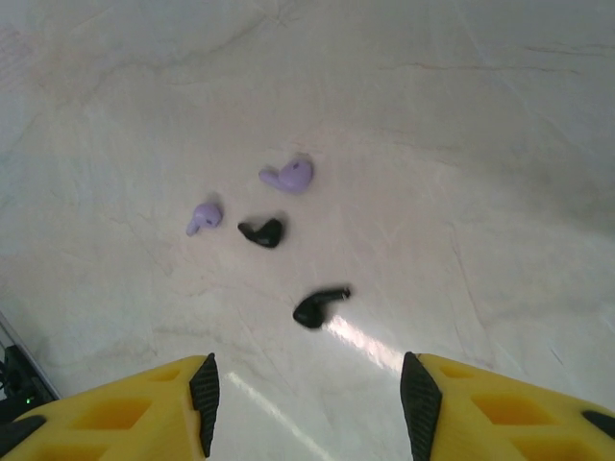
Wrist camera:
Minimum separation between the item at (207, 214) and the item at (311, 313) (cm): 7.4
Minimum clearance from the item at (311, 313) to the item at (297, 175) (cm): 5.0
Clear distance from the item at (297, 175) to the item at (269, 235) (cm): 1.6
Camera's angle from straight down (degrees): 35
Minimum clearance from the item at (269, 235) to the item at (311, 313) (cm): 3.1
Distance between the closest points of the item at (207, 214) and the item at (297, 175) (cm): 4.1
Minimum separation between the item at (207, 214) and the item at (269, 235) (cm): 1.9
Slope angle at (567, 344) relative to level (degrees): 0
